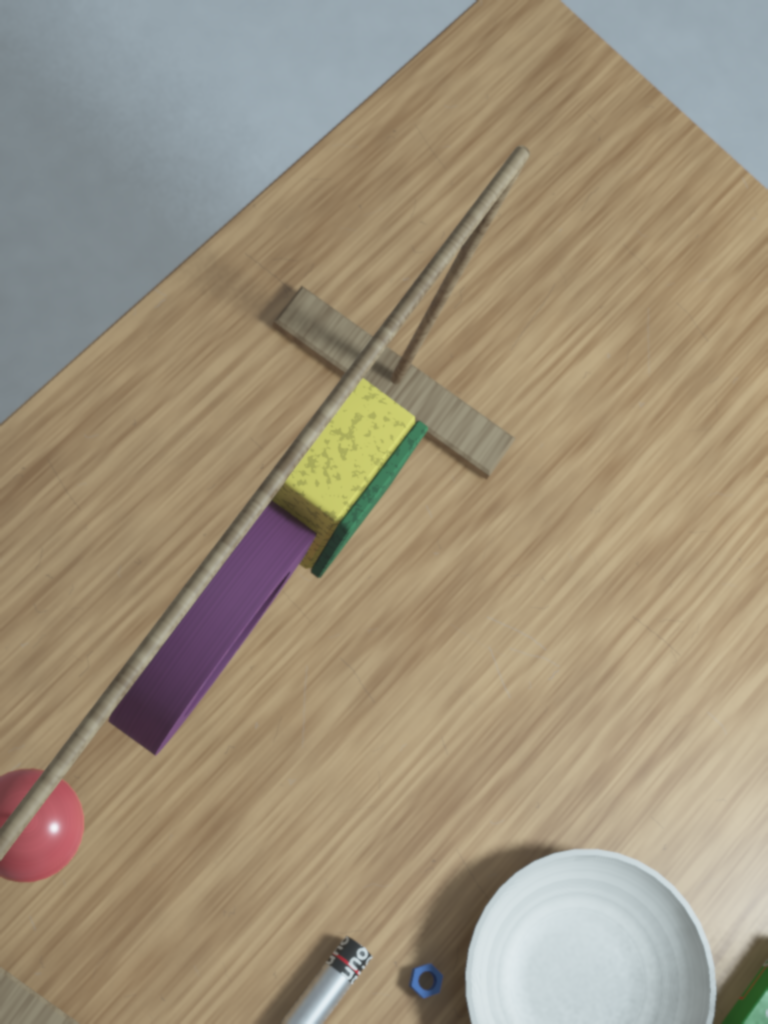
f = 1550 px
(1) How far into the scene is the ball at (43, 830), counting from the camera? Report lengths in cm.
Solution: About 57.3 centimetres
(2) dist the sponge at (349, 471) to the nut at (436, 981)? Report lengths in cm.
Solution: About 35.1 centimetres
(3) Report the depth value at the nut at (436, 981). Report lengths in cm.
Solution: About 85.0 centimetres
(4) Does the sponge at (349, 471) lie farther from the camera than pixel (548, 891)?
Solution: No
